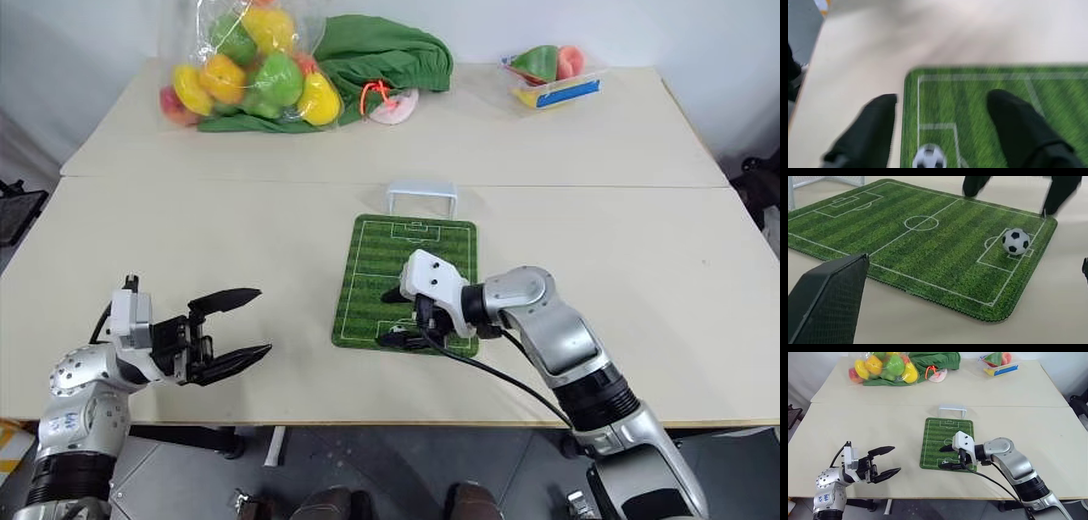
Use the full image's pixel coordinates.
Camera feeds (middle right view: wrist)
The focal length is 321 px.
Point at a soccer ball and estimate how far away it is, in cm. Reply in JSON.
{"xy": [1016, 241], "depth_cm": 26.6}
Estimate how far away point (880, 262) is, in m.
0.245
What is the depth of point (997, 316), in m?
0.198
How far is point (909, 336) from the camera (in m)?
0.182
